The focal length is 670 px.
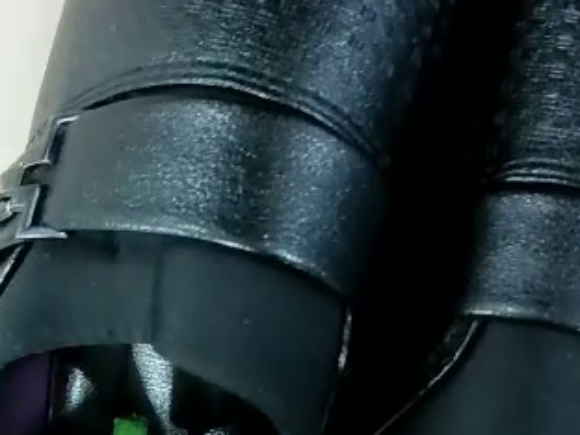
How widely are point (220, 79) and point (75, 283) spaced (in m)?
0.04

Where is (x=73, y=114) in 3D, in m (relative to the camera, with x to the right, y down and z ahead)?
(-0.036, -0.018, 0.108)

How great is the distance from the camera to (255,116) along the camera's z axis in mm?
97

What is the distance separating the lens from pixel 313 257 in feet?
0.31

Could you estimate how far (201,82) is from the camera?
9.8 centimetres

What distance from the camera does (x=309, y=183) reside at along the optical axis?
0.314 feet

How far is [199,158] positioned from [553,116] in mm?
57

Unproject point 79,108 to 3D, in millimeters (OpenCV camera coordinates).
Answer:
(-35, -19, 108)

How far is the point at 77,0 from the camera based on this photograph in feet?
0.41

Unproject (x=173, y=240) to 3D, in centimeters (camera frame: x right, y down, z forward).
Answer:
(-1.6, 0.3, 9.2)

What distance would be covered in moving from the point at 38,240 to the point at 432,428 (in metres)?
0.07

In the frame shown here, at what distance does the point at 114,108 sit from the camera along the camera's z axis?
10.2 centimetres

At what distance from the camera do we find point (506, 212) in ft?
0.33

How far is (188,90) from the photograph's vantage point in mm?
99

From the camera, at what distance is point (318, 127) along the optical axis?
9.8 centimetres

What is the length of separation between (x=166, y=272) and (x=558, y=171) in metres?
0.06

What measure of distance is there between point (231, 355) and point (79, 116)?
4.8cm

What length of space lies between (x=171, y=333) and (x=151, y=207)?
1.8 centimetres
